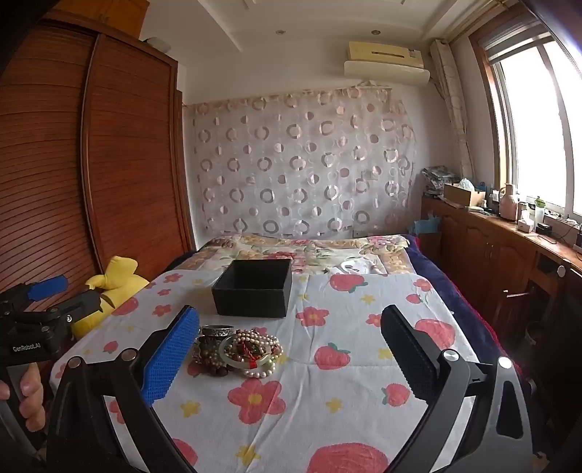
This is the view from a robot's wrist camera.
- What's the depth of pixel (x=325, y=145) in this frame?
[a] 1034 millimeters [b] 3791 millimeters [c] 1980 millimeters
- c
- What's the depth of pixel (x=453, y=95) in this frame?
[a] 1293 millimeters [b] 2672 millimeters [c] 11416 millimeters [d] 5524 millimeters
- a
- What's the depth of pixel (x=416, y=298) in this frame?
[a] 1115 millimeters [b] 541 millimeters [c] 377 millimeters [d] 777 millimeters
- c
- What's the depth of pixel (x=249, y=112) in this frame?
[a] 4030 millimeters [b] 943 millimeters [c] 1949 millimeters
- c
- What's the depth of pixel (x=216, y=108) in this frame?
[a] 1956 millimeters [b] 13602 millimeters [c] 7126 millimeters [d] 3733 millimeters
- a
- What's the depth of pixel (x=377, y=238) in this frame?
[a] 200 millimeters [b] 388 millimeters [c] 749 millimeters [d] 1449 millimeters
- d
